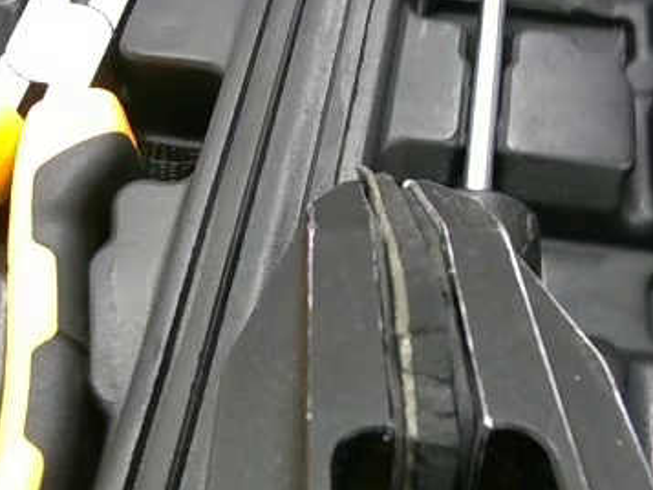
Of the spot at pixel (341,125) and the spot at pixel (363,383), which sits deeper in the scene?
the spot at pixel (341,125)
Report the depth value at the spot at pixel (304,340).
6.3 centimetres
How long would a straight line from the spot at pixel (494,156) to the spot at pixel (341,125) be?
2.5 centimetres
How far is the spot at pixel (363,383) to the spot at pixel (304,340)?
0.8 centimetres
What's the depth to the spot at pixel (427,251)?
7.1 centimetres
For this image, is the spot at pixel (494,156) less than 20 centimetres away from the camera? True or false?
true
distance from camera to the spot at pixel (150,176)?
11.7 centimetres
